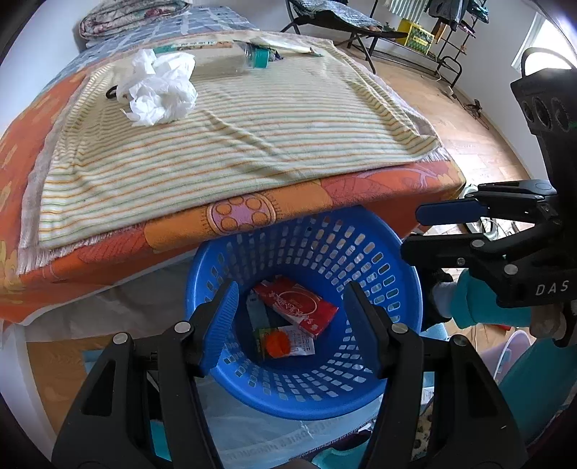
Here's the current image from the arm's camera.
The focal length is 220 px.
Operator: Give me the range from the camera to the teal cap at (258, 58).
A. 242 mm B. 164 mm
Robot: A
Operator: Along the viewing direction, how far away is the orange cap at (277, 342)?
A. 508 mm B. 737 mm C. 350 mm D. 1070 mm
Robot: C
Operator: In this picture, how far from the camera is the striped towel at (234, 137)?
A. 723 mm B. 201 mm C. 472 mm D. 308 mm
Robot: B
Operator: Estimate, in the real 3D scene, the distance from the orange cap at (277, 342) to the blue perforated basket at (392, 299).
A. 99 mm B. 211 mm
Robot: B
Operator: Now determine: the red carton at (299, 305) or the spot at (230, 308), which is farther from the camera?
A. the red carton at (299, 305) B. the spot at (230, 308)
Robot: A
Operator: Depth-wise, the spot at (253, 395) or the blue perforated basket at (392, 299): which comes first?
A. the blue perforated basket at (392, 299) B. the spot at (253, 395)
Robot: B
Operator: Guess how far the spot at (183, 243) is from the lens.
A. 82 mm B. 157 mm
Robot: B
Operator: How far away from the viewer does the spot at (274, 181) sit?
A. 187 mm B. 884 mm C. 314 mm D. 527 mm
Robot: A
